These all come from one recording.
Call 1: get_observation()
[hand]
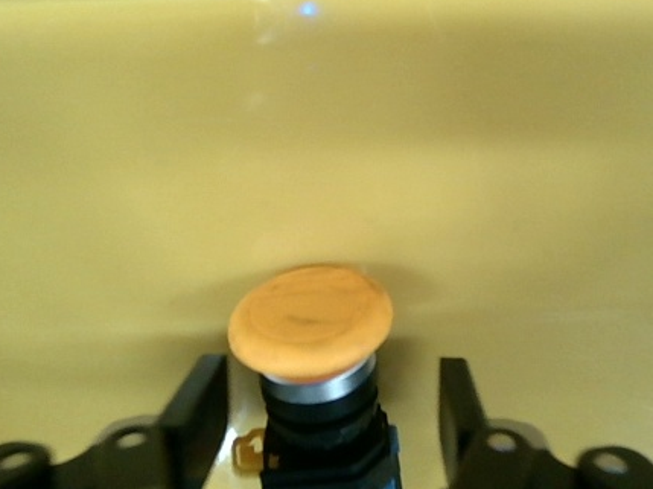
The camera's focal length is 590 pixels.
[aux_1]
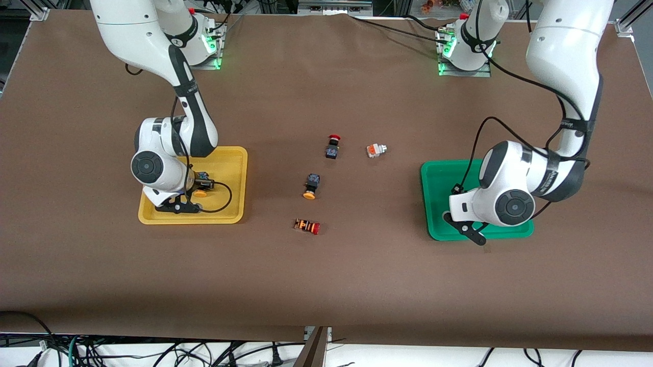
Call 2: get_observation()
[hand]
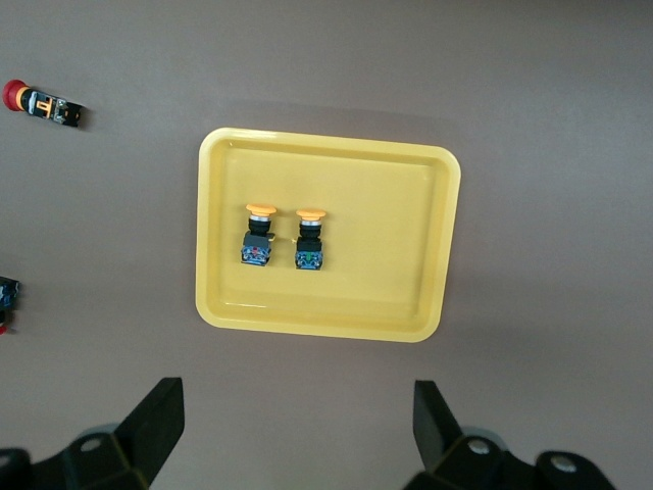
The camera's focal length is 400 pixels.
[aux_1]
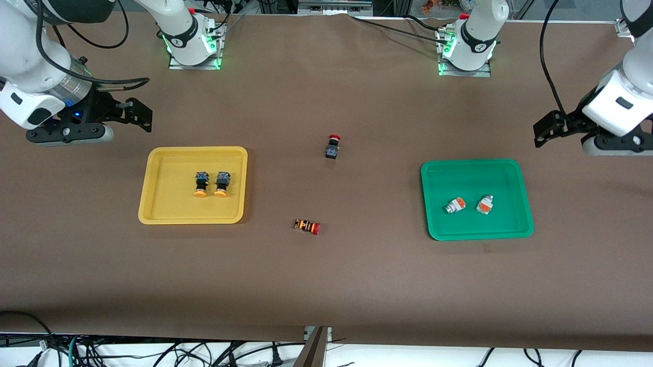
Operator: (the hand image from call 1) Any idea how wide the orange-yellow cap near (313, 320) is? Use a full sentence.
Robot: The breadth of the orange-yellow cap near (313, 320) is about 39 millimeters.
